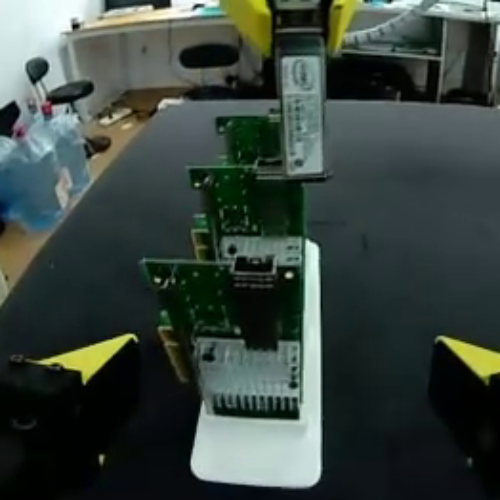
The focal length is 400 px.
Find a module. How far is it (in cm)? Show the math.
Location: (233, 300)
Endpoints: (144, 267), (302, 267)
Span in the image = 302 − 144 = 158 px
Actual span ≈ 6.4 cm
Depth = focal length × actual span / span in the image = 400 × 6.4 / 158 = 16.2 cm
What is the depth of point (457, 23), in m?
2.45
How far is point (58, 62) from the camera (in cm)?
241.8
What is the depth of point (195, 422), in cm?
23.4
